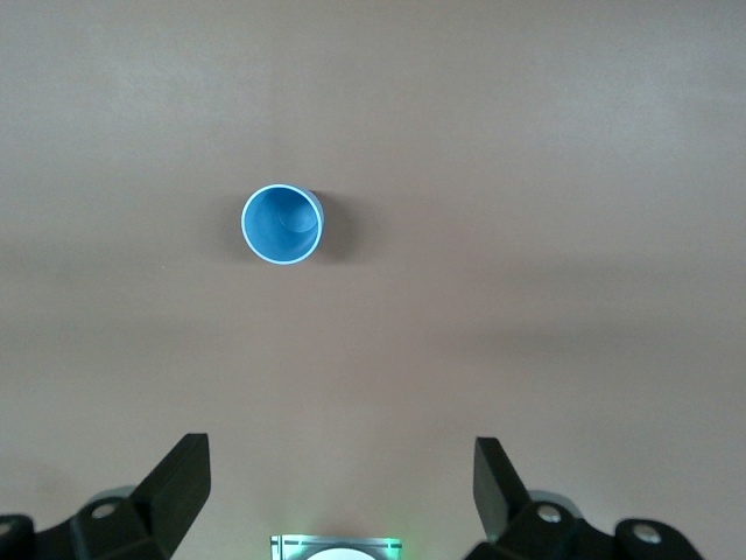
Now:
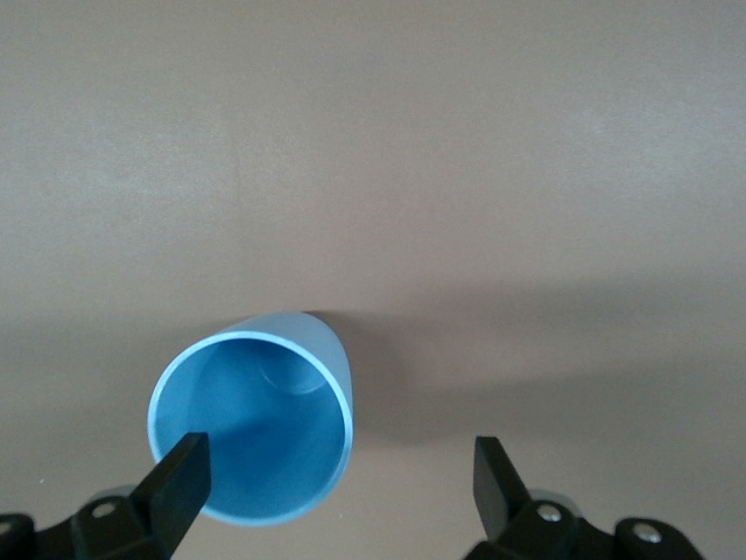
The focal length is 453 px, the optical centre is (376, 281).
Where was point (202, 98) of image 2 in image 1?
[258, 73]
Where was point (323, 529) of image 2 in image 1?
[305, 304]
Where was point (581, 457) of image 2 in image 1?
[437, 277]
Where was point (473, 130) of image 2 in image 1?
[395, 103]
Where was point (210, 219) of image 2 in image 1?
[258, 138]
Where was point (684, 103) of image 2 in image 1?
[503, 99]
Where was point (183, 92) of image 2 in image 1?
[249, 69]
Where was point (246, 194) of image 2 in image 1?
[278, 126]
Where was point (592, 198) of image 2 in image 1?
[453, 144]
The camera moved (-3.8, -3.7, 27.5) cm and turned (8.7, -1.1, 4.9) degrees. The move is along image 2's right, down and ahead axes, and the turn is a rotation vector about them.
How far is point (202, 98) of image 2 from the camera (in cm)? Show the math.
Match in image 1: (258, 73)
Lens distortion: small
Corrected for the turn = (258, 73) rotated by (-8.7, 1.1, -4.9) degrees = (260, 162)
Disparity in y = 162 - 98 = 64 px
Pixels from centre = 162 - 281 = -119 px
Depth = (focal length * move down - pixels from centre * move ahead) / disparity = (453 * (-3.7) - (-119) * 27.5) / 64 = (-1676.1 - (-3272.5)) / 64 = 1596.4 / 64 = 24.9 cm
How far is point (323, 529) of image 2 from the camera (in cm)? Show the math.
Match in image 1: (305, 304)
Lens distortion: small
Corrected for the turn = (305, 304) rotated by (-8.7, 1.1, -4.9) degrees = (318, 380)
Disparity in y = 380 - 529 = -149 px
Pixels from centre = 380 - 281 = 99 px
Depth = (focal length * move down - pixels from centre * move ahead) / disparity = (453 * (-3.7) - 99 * 27.5) / (-149) = (-1676.1 - 2722.5) / (-149) = -4398.6 / (-149) = 29.5 cm
